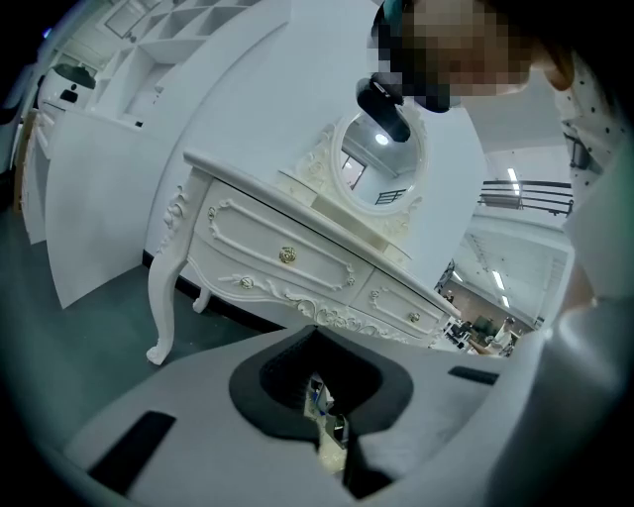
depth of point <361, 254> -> 31.5 cm
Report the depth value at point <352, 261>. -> 32.4 cm
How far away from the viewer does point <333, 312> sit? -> 35.6 cm
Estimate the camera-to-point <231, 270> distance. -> 27.3 cm
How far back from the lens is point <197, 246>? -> 26.8 cm
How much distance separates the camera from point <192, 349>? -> 50.8 cm
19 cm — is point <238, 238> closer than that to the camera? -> no
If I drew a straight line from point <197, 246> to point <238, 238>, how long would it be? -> 11.1 cm
